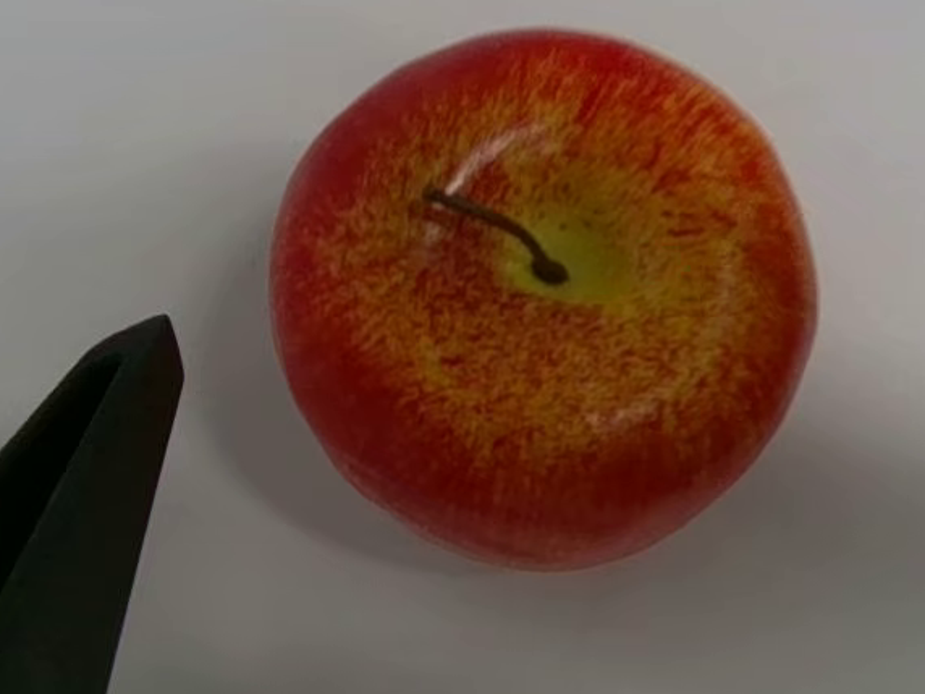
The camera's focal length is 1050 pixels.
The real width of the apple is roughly 8 centimeters.
